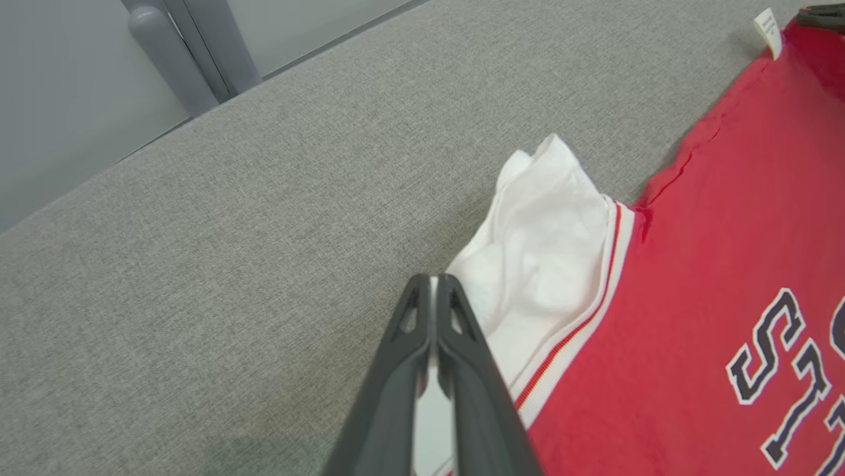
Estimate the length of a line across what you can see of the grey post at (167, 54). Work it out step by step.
Real size ≈ 4.2 cm
Edges: (153, 63), (185, 44)
Size in the image = sqrt((185 - 153)^2 + (63 - 44)^2) = 37 px
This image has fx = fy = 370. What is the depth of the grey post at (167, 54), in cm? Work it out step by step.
Depth = focal length * real size / size in the image = 370 * 4.2 / 37 = 42.0 cm
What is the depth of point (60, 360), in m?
0.152
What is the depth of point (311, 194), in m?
0.188
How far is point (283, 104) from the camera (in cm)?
21.4
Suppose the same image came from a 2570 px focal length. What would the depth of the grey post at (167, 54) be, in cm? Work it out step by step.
Depth = focal length * real size / size in the image = 2570 * 4.2 / 37 = 291.7 cm
